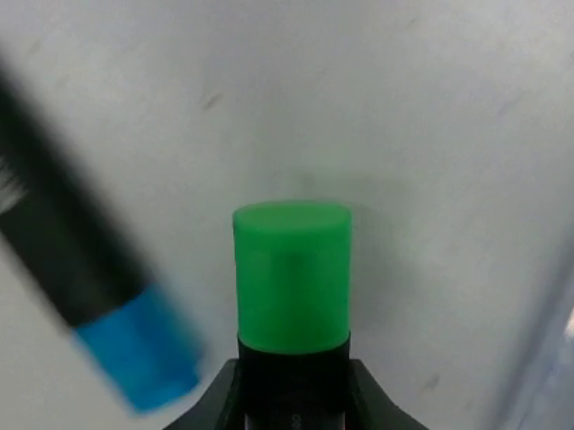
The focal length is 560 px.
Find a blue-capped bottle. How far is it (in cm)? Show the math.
Position in the image: (2, 159)
Edges: (13, 251), (89, 195)
Size in pixels = √((89 − 13)² + (251 − 195)²) = 94 px
Actual size ≈ 2.4 cm
Distance from the camera = focal length × actual size / size in pixels = 560 × 2.4 / 94 = 14.3 cm
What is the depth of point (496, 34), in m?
0.125
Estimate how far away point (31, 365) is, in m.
0.177
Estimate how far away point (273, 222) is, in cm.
11.9
